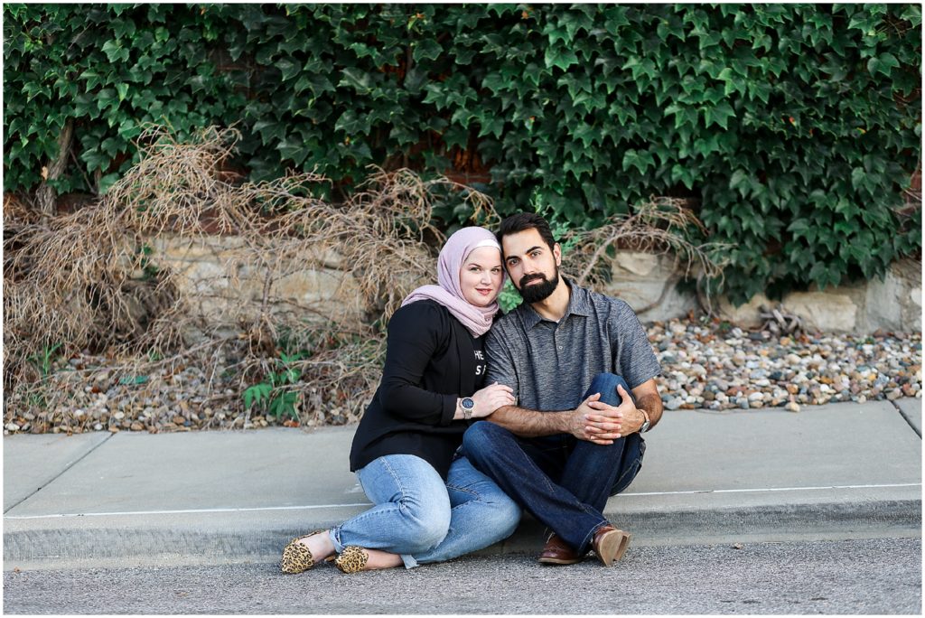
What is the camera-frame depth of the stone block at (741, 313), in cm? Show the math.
Opposite edges: (718, 306), (771, 302)
True size across the view ≈ 35.4 cm
Size in the image = √((771 − 718)² + (306 − 302)²) = 53 px
Focal length ≈ 990 px
Distance from the camera = focal length × true size / size in the image = 990 × 35.4 / 53 = 661.2 cm
